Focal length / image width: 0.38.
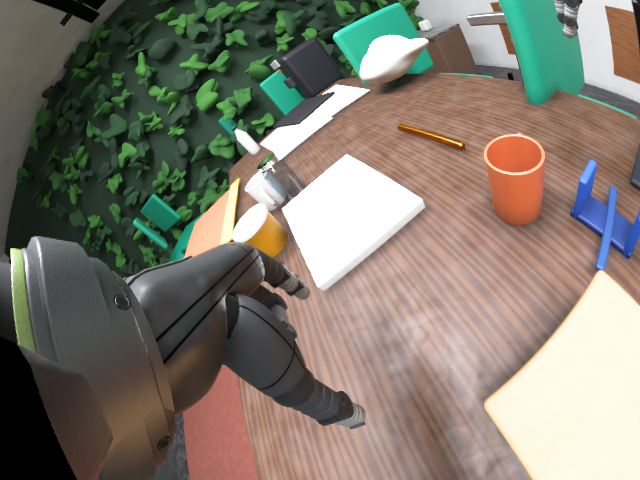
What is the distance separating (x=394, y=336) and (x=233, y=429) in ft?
4.756

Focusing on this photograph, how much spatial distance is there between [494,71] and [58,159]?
5.016 metres

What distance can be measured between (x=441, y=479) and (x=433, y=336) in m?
0.172

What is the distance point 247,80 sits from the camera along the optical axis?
208.1 centimetres

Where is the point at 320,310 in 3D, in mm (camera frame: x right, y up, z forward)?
(1, -113, 379)

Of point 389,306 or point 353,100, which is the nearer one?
point 389,306

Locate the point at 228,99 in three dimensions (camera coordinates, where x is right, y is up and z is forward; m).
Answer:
(-0.909, 1.396, 2.034)

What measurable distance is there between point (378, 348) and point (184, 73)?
2.645m

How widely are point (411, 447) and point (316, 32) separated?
2.856 meters

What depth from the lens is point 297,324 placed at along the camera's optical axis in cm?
38.9

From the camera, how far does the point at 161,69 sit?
1684 mm

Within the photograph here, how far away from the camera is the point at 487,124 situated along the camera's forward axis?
0.385 m

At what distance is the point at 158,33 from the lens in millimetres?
1442

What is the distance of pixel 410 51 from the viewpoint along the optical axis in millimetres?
570

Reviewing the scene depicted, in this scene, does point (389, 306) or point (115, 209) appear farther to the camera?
point (115, 209)

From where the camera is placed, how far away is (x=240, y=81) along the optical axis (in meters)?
2.063

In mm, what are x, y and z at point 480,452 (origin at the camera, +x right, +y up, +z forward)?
(159, -210, 137)

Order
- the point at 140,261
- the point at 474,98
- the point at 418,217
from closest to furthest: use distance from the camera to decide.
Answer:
the point at 418,217 → the point at 474,98 → the point at 140,261

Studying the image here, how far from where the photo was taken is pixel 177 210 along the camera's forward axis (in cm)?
242.2

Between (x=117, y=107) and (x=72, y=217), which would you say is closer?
(x=117, y=107)

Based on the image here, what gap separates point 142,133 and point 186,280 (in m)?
2.712

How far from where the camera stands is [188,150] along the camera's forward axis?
7.116 feet

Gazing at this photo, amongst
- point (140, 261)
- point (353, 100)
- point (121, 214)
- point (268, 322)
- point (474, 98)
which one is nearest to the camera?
point (268, 322)
